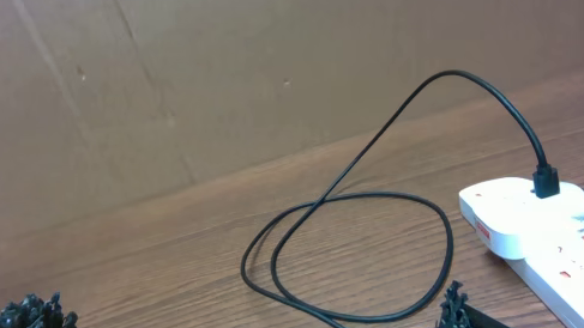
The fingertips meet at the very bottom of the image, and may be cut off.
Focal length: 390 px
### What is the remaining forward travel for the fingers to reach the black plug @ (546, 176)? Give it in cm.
17.4

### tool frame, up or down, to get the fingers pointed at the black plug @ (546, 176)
down

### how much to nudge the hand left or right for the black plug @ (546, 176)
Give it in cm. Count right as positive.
20.4

